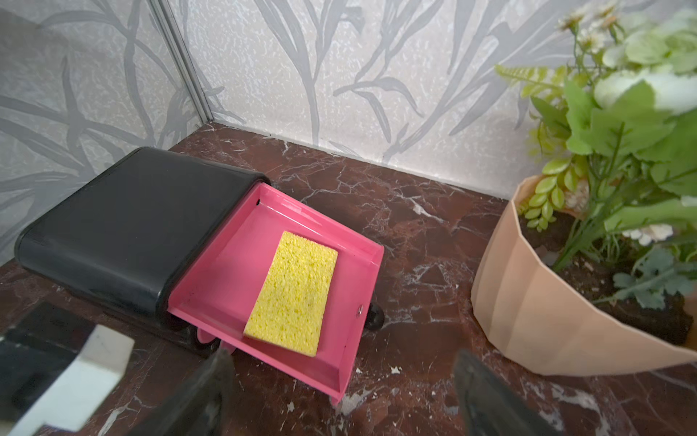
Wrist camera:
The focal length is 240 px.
### How far left/right must the TCP travel to sit in line with the paler flat sponge?
Something like 2.2 inches left.

### If we only count the gripper's forward direction, how far is the paler flat sponge from the fingertips?
Around 5.8 inches to go.

